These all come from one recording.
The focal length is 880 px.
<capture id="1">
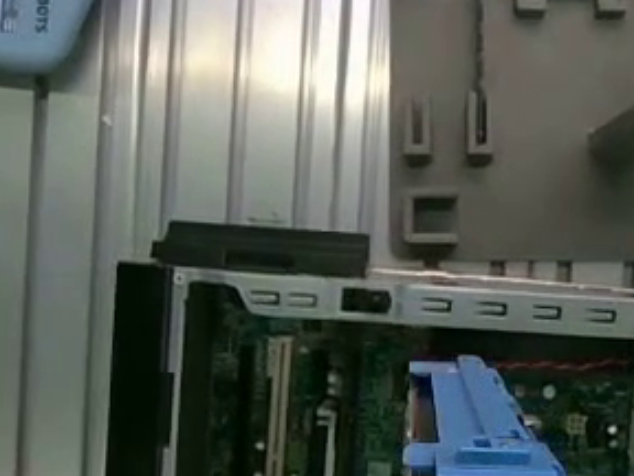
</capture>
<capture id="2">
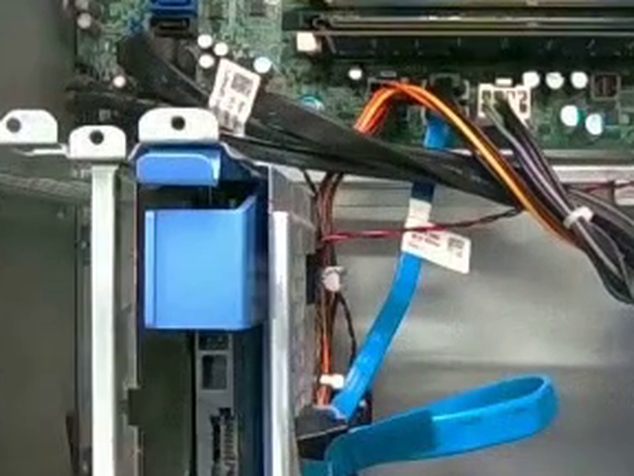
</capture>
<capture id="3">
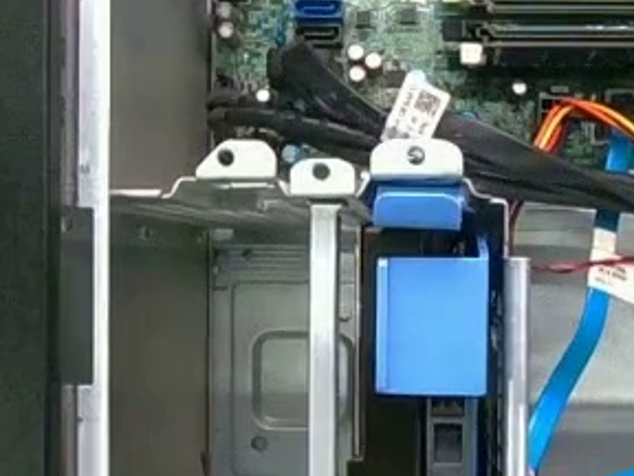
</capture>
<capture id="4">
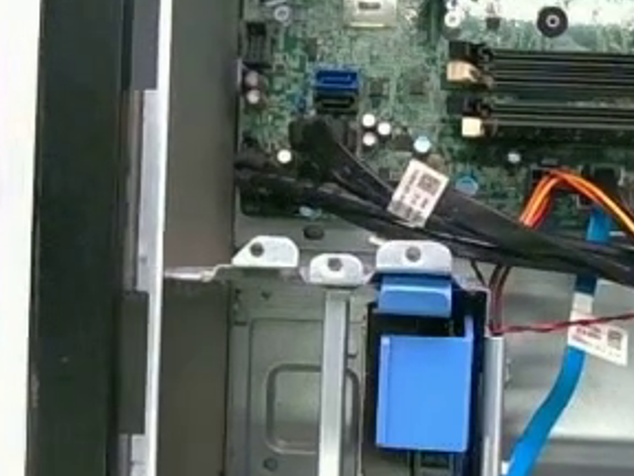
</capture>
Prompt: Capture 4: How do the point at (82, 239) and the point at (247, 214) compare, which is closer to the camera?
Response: The point at (82, 239)

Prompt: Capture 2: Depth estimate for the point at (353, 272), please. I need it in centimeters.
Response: Approx. 34.8 cm

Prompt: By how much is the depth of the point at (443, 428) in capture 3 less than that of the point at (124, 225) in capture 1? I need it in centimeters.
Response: 37.5 cm

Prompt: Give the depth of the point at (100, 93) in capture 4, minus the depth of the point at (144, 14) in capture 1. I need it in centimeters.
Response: -35.1 cm

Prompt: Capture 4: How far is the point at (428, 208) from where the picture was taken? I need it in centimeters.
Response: Approx. 27.1 cm

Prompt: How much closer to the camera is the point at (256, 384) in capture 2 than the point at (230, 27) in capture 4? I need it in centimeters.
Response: 12.4 cm

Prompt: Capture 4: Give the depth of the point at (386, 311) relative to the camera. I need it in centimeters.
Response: Approx. 19.7 cm

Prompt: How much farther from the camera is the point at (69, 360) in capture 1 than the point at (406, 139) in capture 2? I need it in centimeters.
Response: 22.5 cm

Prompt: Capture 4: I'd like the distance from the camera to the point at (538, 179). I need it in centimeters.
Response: Approx. 30.9 cm

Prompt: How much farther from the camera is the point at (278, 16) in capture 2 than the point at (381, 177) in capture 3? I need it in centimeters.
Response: 17.2 cm

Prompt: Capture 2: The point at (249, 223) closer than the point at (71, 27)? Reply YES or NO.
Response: YES

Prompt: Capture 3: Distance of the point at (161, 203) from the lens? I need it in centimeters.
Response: Approx. 19.6 cm

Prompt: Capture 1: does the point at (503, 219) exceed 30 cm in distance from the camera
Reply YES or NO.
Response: YES

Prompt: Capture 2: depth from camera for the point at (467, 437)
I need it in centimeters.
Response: Approx. 15.8 cm

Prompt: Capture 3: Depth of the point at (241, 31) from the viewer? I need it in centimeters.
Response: Approx. 31.4 cm

